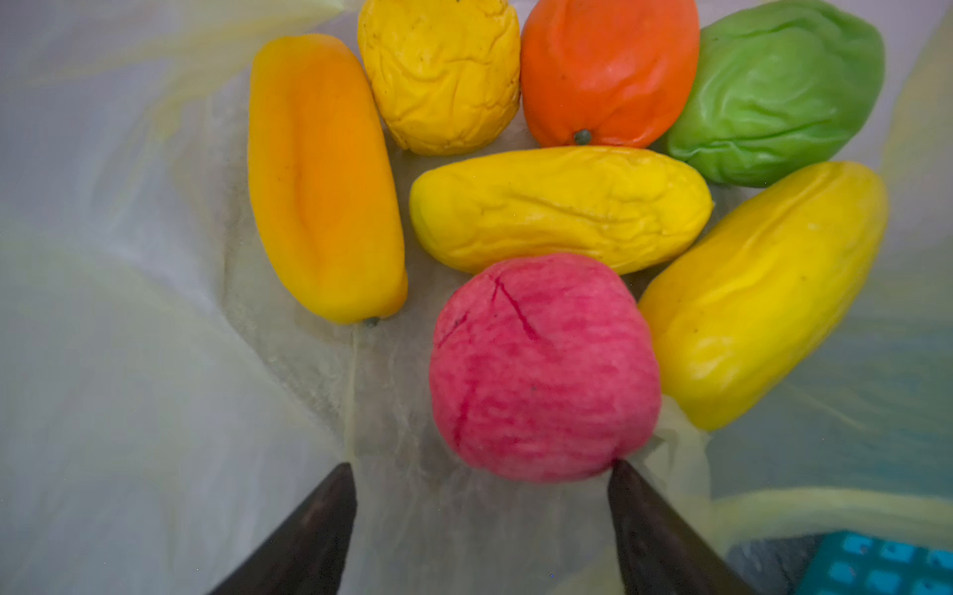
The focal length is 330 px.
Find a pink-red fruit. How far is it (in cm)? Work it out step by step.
Location: (541, 366)
Edge pixels: (430, 383), (654, 356)
Apparent span = √((654 − 430)² + (383 − 356)²) = 226 px
Real span ≈ 6.2 cm
Distance = focal length × real span ÷ apparent span = 330 × 6.2 ÷ 226 = 9.1 cm
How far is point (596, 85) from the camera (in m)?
0.126
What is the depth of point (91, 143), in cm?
16.1
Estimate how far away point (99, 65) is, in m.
0.175
